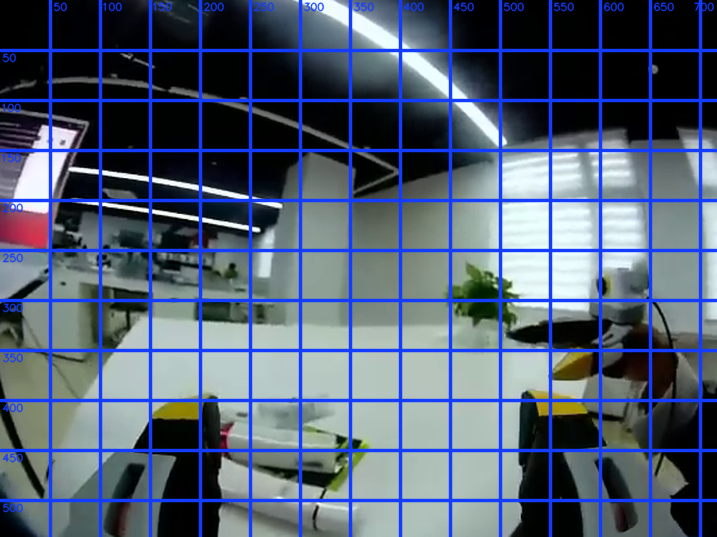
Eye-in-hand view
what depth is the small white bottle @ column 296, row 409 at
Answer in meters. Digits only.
0.35
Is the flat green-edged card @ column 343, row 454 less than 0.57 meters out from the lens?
Yes
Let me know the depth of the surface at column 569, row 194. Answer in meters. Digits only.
1.92
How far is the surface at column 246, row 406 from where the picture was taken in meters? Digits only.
0.37
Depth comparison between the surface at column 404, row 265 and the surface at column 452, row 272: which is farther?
surface at column 404, row 265
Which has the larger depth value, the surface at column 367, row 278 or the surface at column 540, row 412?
surface at column 367, row 278
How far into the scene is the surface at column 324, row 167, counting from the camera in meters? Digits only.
3.15
